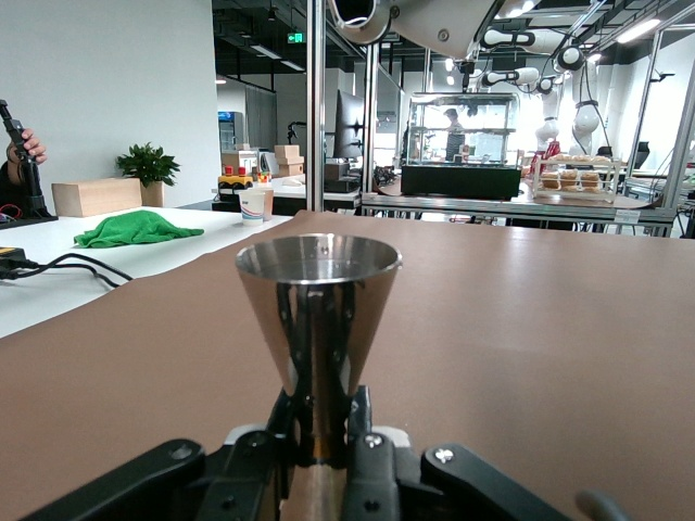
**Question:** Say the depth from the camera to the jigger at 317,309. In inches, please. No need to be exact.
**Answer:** 4 inches or so.

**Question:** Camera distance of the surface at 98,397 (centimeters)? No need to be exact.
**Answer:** Around 34 centimeters.

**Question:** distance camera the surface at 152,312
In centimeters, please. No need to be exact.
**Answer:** The surface at 152,312 sits about 51 centimeters away.

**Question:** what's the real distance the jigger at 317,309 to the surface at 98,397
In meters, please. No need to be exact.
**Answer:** I get 0.32 meters.

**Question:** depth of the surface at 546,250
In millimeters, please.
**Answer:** It's roughly 877 millimeters from the lens.

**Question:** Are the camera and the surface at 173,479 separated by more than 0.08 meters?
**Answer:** Yes

